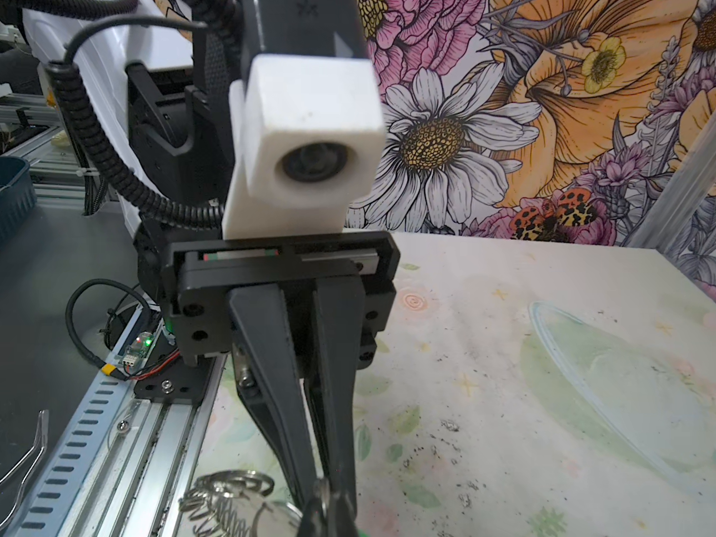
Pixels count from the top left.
What's the camera depth reading for point (677, 463), in cm? No need to be exact. Just the number.
39

Tell me how far into the scene point (295, 1) sits, measured from the camera. (in cm) No need to be exact. Just the number.
9

So how much further back is point (472, 80) than point (26, 469), then, in cm? No need to be exact. Just the number.
33

please estimate depth for point (632, 170)
(in cm) No need to be exact. Just the number.
71

